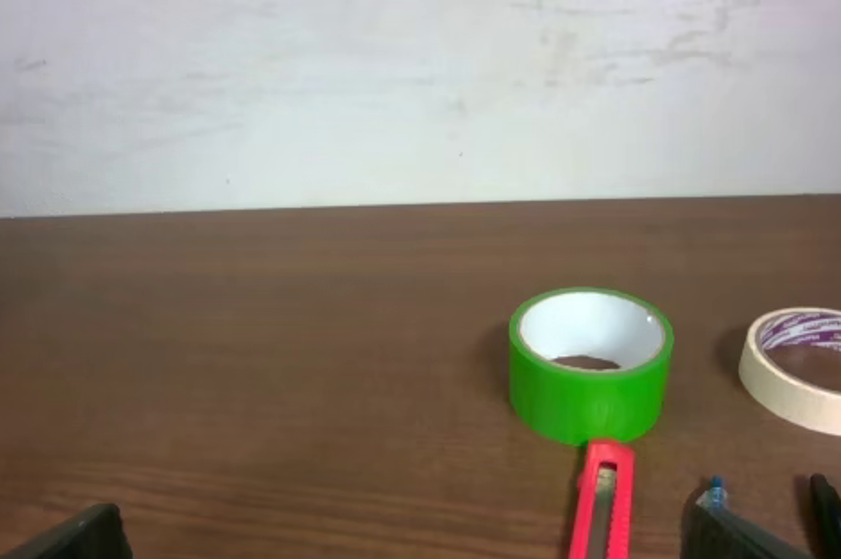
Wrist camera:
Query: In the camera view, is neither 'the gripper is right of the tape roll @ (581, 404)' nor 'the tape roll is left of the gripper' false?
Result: No.
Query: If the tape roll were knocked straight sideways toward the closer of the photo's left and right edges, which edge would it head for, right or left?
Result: Right.
